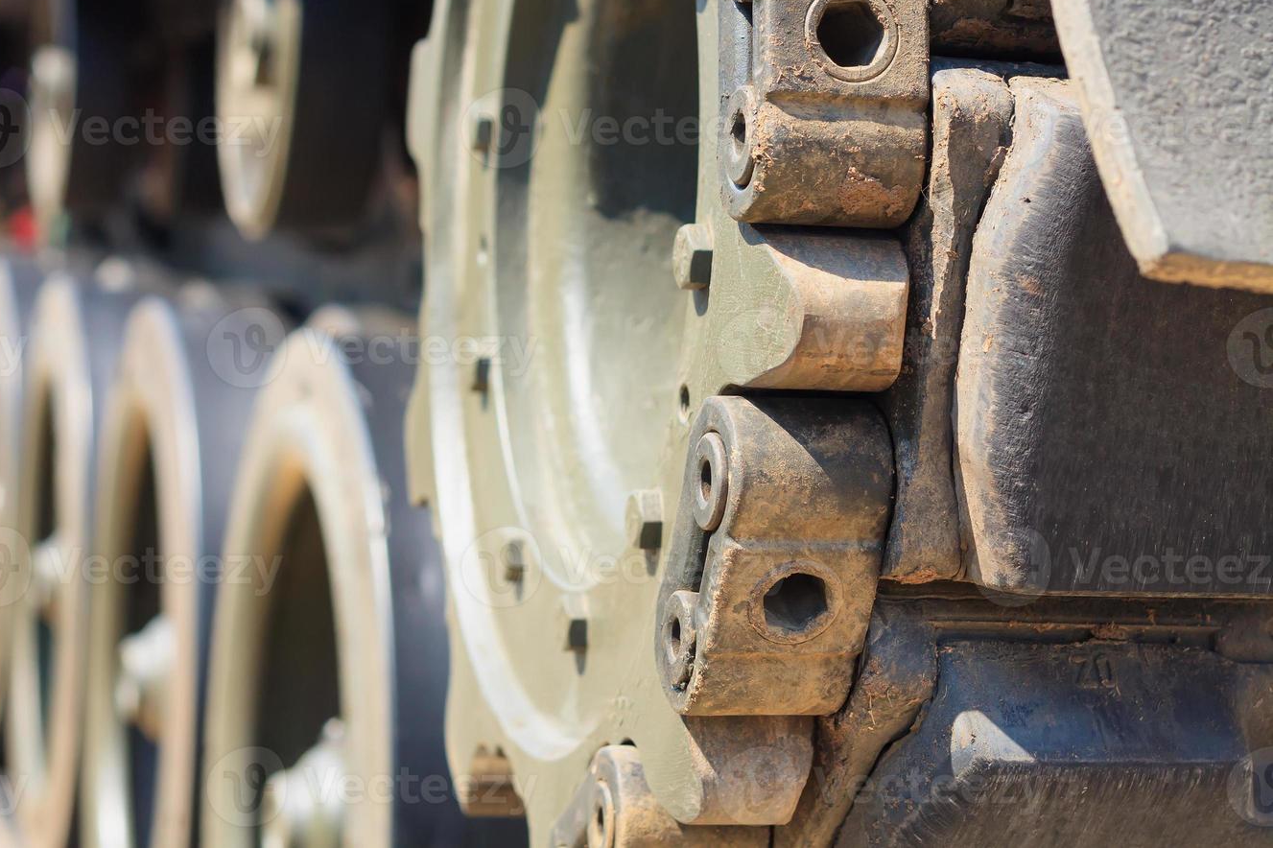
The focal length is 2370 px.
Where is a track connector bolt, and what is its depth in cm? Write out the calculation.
Position in the image: (709, 481)
Endpoints: (708, 530), (711, 431)
Size in pixels = √((711 - 708)² + (530 - 431)²) = 99 px
Real size ≈ 4.0 cm
Distance from the camera = focal length · real size / size in pixels = 2370 · 4.0 / 99 = 95.8 cm
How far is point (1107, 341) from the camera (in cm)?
92.8
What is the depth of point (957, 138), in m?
0.928
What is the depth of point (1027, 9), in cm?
95.2
